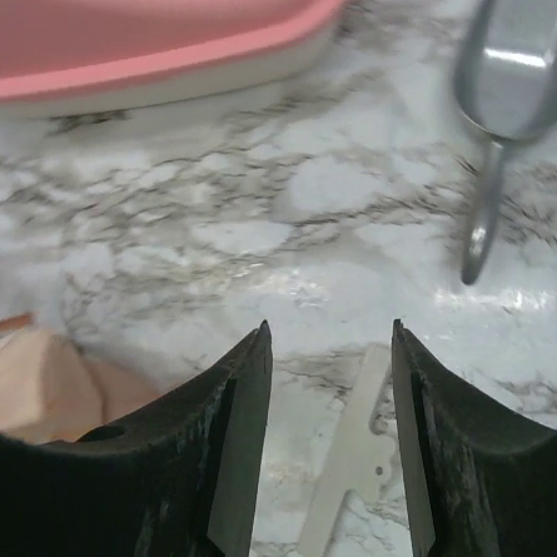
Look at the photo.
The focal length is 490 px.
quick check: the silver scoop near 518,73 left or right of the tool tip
Right

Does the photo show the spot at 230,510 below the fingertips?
Yes

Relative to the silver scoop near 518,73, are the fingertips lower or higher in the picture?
Lower

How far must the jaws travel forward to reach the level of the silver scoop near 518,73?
24.8cm

